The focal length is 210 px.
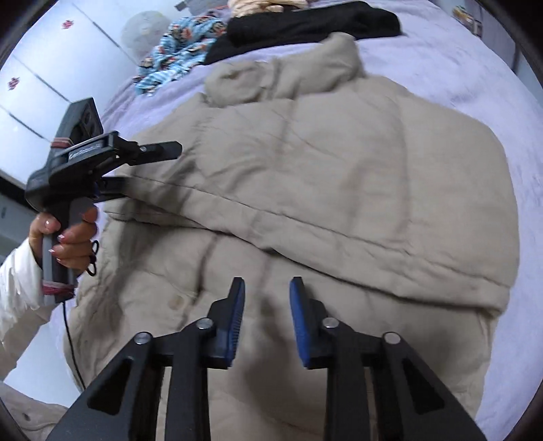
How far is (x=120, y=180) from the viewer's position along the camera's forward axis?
0.615ft

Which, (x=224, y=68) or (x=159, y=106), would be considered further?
(x=159, y=106)

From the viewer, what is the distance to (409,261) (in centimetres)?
10.5

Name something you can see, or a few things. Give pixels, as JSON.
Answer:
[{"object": "purple bed", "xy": [475, 68]}, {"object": "beige coat", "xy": [322, 176]}]

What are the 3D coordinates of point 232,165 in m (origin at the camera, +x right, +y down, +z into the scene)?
(-0.028, -0.056, 0.163)

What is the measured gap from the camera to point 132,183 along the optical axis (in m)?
0.193

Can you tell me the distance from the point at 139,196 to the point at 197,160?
0.077m

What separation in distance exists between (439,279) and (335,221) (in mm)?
79

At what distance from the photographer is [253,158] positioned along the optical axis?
0.526 feet

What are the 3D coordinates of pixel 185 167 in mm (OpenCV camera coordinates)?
(-78, -63, 183)

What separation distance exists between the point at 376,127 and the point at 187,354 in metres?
0.196

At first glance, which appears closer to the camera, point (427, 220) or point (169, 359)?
point (169, 359)

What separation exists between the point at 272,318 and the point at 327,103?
0.601 feet

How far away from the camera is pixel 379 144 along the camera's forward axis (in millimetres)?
138

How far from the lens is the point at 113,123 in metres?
0.553

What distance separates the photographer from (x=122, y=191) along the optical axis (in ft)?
0.629

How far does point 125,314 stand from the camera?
17.5cm

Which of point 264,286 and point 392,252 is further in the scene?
point 264,286
